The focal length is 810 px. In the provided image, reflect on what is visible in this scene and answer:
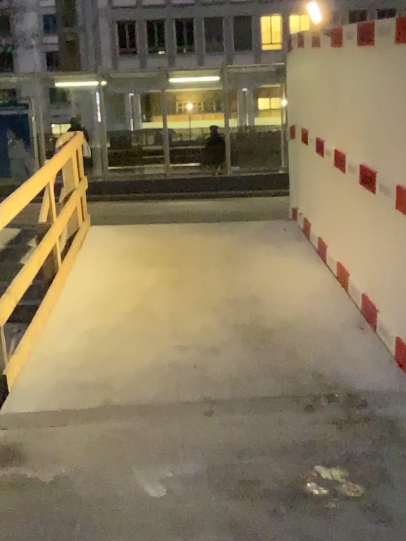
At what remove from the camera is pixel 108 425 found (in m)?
4.32

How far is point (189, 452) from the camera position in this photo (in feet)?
12.9

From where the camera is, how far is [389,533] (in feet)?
9.92

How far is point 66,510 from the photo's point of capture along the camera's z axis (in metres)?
3.35

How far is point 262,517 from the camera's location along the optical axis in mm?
3212
